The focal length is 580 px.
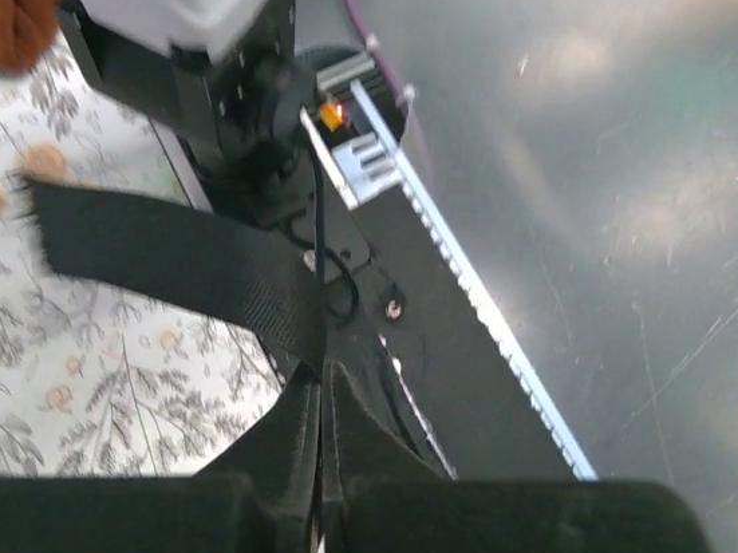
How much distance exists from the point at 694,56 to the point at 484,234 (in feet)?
0.65

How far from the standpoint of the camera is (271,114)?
231 millimetres

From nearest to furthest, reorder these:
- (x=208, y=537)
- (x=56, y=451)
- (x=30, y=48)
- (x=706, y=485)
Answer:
1. (x=208, y=537)
2. (x=56, y=451)
3. (x=706, y=485)
4. (x=30, y=48)

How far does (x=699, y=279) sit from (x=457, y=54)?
20.6 centimetres

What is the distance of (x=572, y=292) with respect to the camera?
1.135 ft

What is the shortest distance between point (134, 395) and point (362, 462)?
0.871 ft

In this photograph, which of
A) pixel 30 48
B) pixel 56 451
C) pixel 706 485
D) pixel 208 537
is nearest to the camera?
pixel 208 537

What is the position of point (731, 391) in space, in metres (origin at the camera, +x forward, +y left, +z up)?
(0.338, -0.207, -0.066)

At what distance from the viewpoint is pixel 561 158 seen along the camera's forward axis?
0.37 meters

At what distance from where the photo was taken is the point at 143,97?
0.23m

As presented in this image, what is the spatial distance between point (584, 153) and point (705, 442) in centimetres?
18.4

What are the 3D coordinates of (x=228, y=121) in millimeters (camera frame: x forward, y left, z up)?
(227, 56, 61)

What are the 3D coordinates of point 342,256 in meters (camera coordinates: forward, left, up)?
(0.336, 0.016, 0.011)

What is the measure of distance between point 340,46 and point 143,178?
0.504 ft

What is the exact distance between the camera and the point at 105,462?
0.30 meters

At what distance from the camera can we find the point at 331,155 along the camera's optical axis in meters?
0.36

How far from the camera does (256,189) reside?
335mm

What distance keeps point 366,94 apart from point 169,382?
215mm

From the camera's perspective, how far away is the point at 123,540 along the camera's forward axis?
3.0 cm

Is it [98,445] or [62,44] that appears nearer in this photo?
[98,445]

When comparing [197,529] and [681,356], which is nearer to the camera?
[197,529]

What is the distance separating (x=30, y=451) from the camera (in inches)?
11.67

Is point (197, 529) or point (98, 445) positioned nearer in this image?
point (197, 529)
